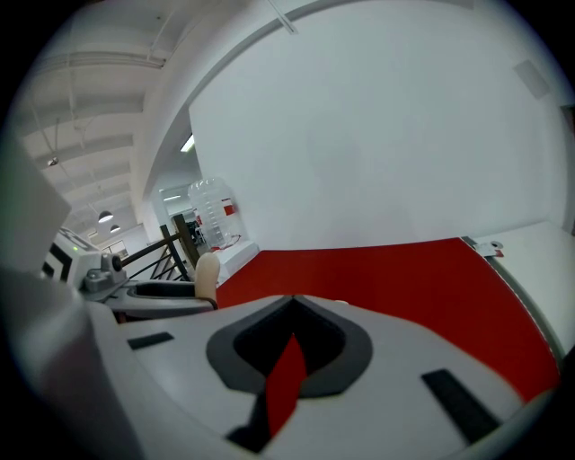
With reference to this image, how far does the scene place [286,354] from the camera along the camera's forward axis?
266 mm

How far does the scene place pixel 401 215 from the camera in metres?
0.494

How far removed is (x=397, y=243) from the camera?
538 mm

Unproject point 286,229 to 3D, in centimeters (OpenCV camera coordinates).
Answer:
(-1.9, 0.4, 78.0)

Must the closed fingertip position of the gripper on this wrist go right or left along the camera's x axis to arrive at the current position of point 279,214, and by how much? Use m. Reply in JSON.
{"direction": "left", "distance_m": 0.047}

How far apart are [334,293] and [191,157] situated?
520.0 centimetres

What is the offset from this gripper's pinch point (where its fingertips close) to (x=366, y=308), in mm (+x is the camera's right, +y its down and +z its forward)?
(226, 175, 219)

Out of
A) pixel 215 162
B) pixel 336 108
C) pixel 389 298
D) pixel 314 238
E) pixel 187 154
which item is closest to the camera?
pixel 389 298

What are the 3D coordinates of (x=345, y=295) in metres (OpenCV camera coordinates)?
(0.182, 0.215, 0.398)

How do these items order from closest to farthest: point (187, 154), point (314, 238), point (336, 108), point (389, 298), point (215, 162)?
1. point (389, 298)
2. point (336, 108)
3. point (314, 238)
4. point (215, 162)
5. point (187, 154)

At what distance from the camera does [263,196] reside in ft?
2.507

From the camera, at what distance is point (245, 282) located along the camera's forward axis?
62.5 centimetres

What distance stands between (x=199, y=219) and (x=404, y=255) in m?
1.049

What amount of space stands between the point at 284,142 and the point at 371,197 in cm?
48.3

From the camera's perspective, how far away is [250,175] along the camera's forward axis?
2.470ft

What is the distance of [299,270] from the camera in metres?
0.604

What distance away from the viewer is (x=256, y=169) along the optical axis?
2.365ft

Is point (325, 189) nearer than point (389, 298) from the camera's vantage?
No

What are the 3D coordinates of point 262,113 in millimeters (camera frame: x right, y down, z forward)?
(-141, -610, 584)

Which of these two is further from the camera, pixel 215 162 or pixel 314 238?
pixel 215 162

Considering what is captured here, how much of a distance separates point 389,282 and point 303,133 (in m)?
0.699

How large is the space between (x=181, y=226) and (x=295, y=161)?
1944 millimetres

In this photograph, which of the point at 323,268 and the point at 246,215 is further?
the point at 246,215

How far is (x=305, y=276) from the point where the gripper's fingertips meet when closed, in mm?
480

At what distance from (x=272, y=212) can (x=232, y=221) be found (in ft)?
0.949

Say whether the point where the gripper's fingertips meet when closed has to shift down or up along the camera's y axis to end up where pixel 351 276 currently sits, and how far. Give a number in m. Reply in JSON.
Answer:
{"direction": "down", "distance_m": 0.125}

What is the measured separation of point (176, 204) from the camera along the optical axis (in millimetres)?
3675
